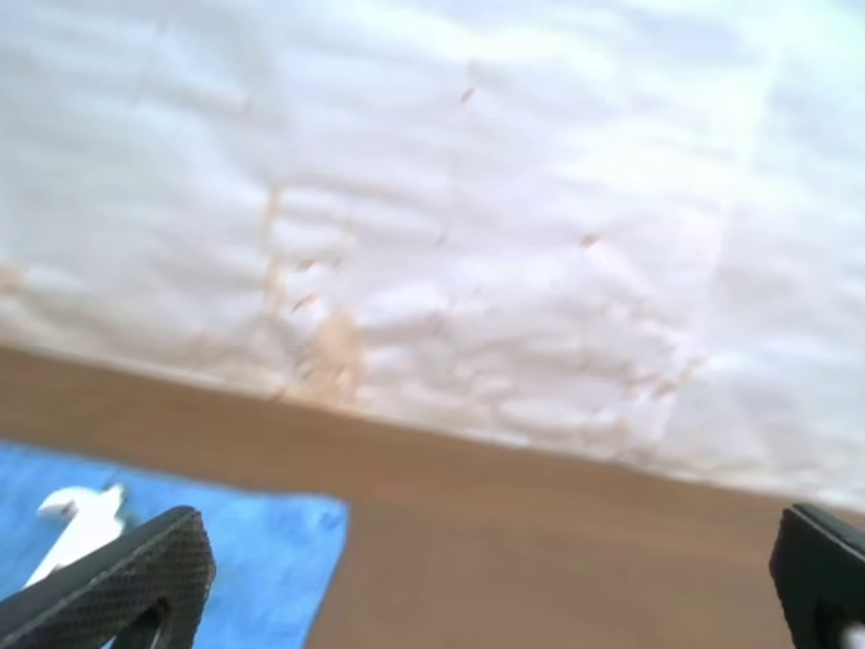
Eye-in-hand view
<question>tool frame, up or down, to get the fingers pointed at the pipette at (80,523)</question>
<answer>You'd move down.</answer>
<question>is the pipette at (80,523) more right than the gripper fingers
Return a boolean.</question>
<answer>False</answer>
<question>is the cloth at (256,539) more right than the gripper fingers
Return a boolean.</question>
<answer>False</answer>
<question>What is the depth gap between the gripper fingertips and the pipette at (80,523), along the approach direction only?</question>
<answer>0.208m ahead.</answer>
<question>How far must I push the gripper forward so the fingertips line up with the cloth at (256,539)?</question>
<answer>The cloth at (256,539): 0.247m.</answer>
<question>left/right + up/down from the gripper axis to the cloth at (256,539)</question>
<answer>Go 0.189m to the left and 0.276m down.</answer>
